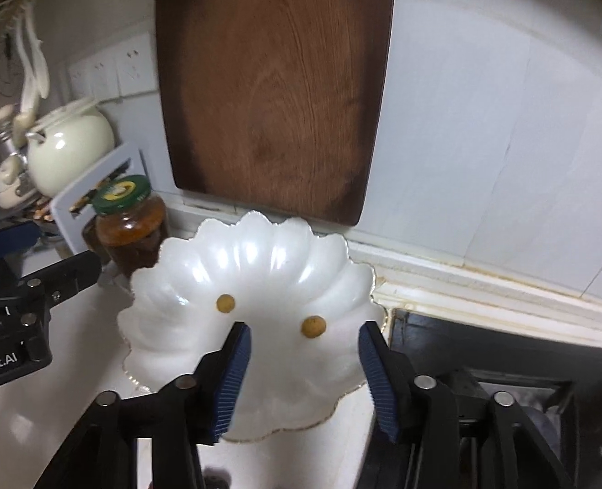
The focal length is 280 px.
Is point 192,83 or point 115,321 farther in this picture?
point 115,321

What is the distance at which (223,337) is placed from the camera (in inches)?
12.09

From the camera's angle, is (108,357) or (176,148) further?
(176,148)

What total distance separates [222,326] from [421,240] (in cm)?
27.2

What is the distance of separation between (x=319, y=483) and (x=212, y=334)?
0.20 m

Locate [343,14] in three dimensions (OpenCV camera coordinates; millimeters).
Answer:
(36, -201, 184)

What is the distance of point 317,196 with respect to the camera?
314 mm

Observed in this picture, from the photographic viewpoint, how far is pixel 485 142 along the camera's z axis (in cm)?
23.7

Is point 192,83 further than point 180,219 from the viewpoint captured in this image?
No

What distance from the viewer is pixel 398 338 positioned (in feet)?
1.02

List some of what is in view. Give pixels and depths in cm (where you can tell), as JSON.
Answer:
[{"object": "green-lidded jar", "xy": [129, 230], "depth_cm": 29.3}, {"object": "white scalloped plate", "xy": [191, 349], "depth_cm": 29.0}, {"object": "black stove", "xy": [507, 372]}]

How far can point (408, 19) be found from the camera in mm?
187

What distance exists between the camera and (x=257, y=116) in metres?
0.28

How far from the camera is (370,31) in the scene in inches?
7.36

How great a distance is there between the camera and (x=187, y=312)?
0.33 meters

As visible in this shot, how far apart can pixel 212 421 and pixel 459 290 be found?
379mm

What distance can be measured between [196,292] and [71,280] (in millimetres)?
253

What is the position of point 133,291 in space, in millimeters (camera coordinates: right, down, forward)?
(-193, 52, 280)
